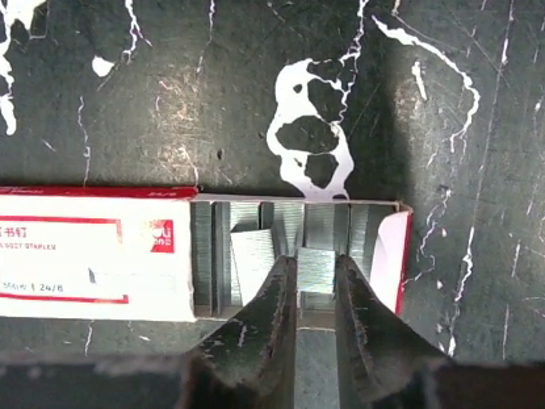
Tell me whether pixel (205, 176) is closer to the camera than pixel (242, 347). -> No.
Farther one, pixel (434, 13) or pixel (179, 333)? -> Pixel (179, 333).
Estimate the camera's range to pixel (432, 190). -> Approximately 15.0 centimeters.
Pixel (532, 351) is how far from the camera? -> Approximately 16.0 centimeters.
